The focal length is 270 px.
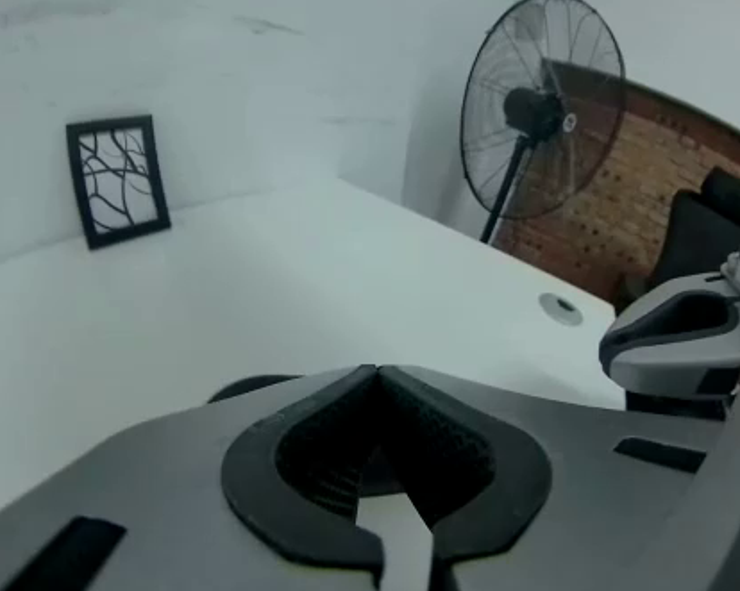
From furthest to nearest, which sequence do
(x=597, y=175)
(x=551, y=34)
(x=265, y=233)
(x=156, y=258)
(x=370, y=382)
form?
(x=597, y=175)
(x=551, y=34)
(x=265, y=233)
(x=156, y=258)
(x=370, y=382)

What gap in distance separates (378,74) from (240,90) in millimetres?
339

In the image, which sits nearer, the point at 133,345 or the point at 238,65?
the point at 133,345

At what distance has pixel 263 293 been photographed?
0.884 feet

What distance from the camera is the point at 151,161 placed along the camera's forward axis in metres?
0.263

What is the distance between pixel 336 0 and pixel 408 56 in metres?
0.275

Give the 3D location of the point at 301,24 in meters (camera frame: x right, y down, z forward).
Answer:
(-0.117, -0.435, 0.293)

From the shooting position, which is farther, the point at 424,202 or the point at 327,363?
the point at 424,202

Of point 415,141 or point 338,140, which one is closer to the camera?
point 338,140

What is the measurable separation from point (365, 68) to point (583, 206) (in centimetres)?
151.4

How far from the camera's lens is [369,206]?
486 mm

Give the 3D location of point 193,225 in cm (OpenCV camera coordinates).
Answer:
(-24.7, -8.8, 32.8)

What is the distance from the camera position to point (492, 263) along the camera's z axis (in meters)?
0.396

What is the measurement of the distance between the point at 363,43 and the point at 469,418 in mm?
637

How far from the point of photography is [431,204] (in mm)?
1072

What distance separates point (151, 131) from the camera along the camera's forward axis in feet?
0.809

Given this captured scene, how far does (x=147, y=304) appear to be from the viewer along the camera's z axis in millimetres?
222

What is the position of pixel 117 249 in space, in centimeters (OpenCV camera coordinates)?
(-31.1, -4.0, 25.8)

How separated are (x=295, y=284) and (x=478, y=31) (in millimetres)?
1123

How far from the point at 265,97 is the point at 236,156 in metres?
0.109

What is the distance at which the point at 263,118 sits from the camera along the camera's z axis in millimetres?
363

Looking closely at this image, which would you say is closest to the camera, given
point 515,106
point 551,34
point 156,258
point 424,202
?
point 156,258

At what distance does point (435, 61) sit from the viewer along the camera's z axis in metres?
0.593
